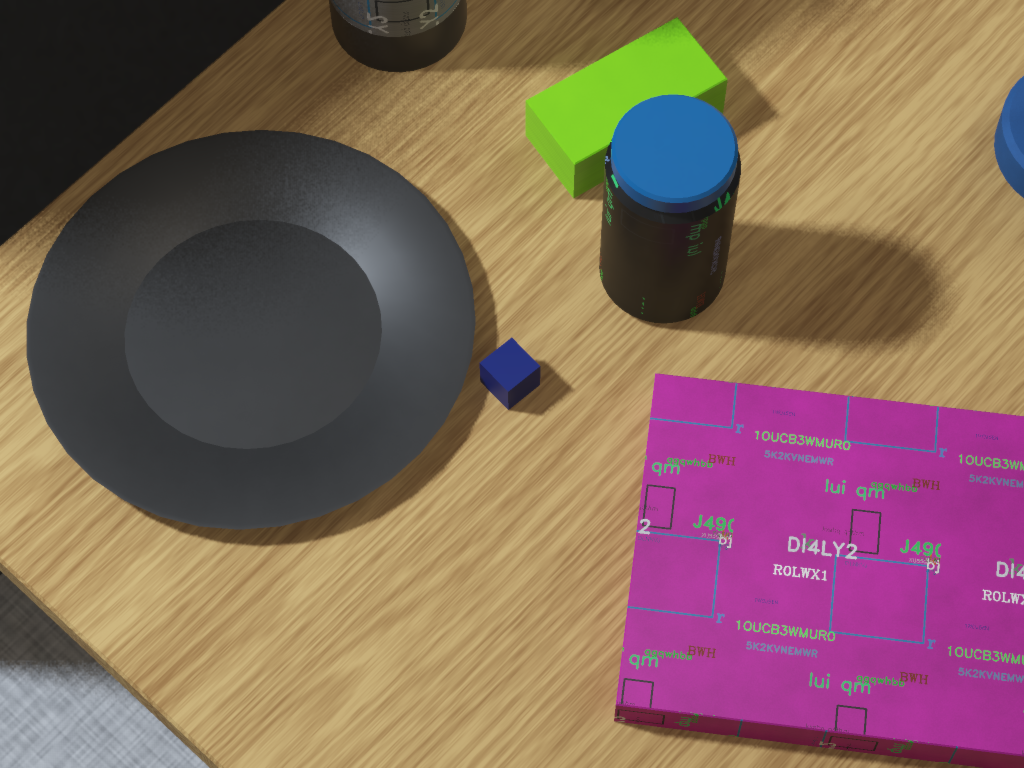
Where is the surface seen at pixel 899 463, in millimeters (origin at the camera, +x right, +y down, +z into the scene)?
(223, 46, 1387)

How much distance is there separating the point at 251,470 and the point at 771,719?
0.335 meters

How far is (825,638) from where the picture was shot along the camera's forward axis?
1.341 meters

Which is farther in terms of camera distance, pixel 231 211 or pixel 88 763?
pixel 88 763

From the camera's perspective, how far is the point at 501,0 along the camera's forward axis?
1.565 m

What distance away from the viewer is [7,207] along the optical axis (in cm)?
187.8

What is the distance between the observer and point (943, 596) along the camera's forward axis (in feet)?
4.434

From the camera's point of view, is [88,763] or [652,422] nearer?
[652,422]

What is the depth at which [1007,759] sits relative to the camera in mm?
1320

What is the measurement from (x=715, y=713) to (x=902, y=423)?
8.24 inches

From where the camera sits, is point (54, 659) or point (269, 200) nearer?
point (269, 200)

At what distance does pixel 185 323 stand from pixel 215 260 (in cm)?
4.6

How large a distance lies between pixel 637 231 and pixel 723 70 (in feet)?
0.717

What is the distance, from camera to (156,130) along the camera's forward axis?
1523 millimetres

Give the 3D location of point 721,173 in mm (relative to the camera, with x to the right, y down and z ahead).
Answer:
(116, -117, 1337)

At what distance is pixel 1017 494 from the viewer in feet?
4.522

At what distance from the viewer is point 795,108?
1.528 meters
